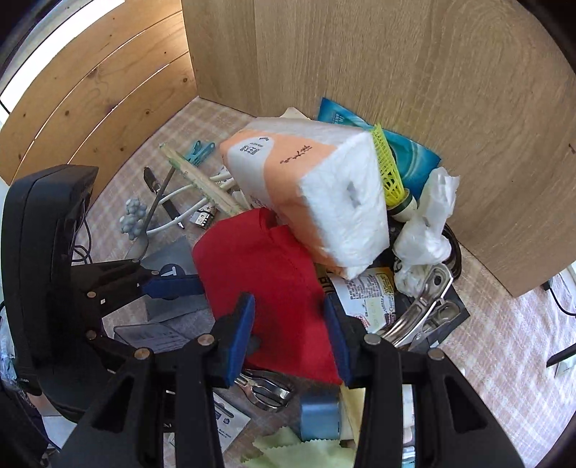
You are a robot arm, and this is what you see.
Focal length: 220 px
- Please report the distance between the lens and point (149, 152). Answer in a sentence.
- It's about 288mm away.
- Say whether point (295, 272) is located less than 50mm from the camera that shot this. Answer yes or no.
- no
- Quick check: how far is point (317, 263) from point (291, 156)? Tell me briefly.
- Around 69mm, point to point.
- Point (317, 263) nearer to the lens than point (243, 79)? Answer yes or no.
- yes
